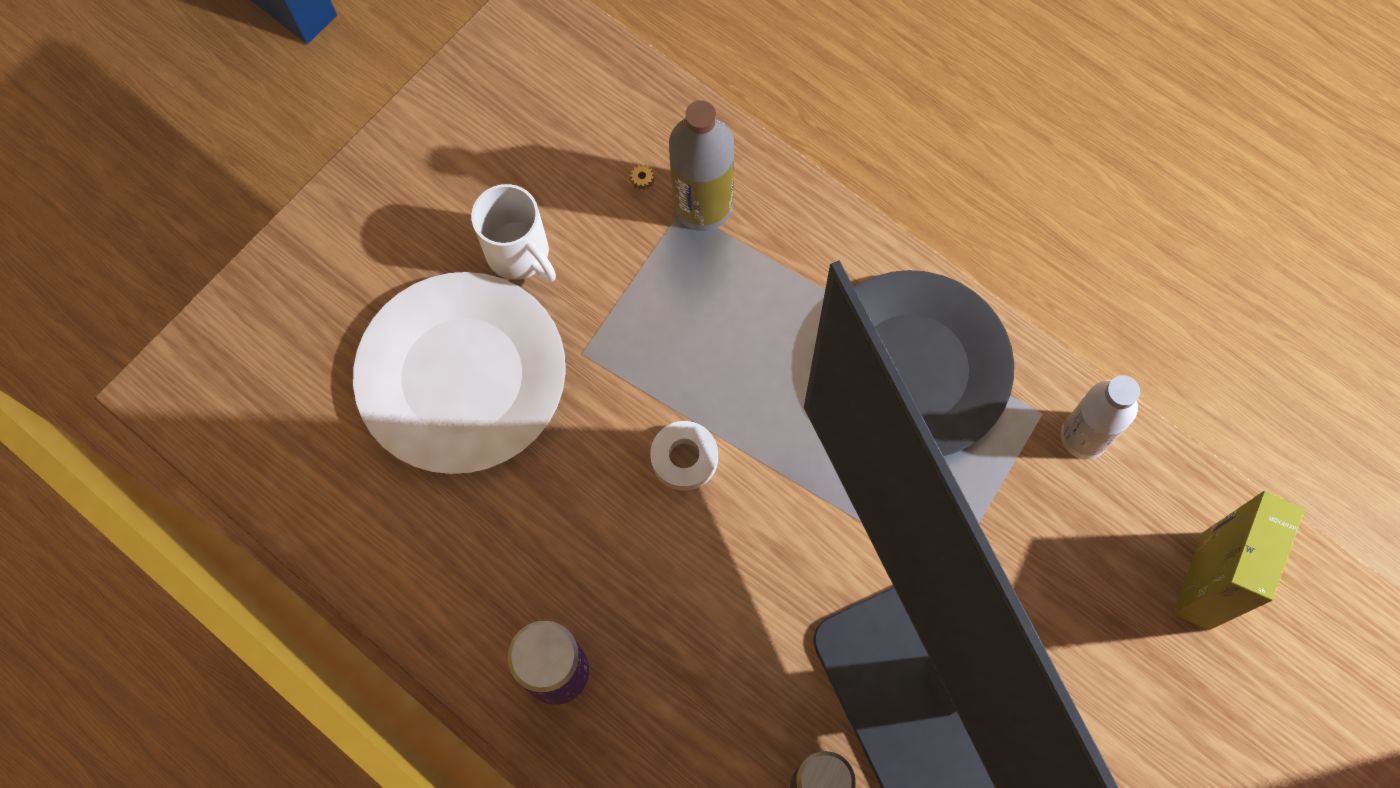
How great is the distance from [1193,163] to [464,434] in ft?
4.577

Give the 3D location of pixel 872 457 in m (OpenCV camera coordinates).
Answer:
(0.145, 0.053, 1.222)

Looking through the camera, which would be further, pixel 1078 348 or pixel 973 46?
pixel 973 46

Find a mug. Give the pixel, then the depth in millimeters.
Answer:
(509, 223), 1610 millimeters

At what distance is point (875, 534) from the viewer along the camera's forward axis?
1.348m

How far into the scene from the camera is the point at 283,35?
2.452 m

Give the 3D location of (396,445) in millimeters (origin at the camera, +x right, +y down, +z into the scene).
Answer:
(-317, 54, 1520)

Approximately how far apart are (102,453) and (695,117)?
4.176 feet

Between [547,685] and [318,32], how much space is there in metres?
1.497

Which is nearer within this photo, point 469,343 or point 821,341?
point 821,341

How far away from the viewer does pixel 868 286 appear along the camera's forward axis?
5.135ft

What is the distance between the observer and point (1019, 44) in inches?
95.58

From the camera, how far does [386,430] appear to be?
1527 mm

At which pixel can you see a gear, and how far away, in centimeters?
(642, 182), 161.5 centimeters

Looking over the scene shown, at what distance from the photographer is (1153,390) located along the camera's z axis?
224.1 centimetres

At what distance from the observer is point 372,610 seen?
1.485 metres

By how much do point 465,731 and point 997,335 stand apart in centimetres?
101.6

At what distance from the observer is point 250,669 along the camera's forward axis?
2129 mm

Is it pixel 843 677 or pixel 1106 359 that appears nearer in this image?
pixel 843 677
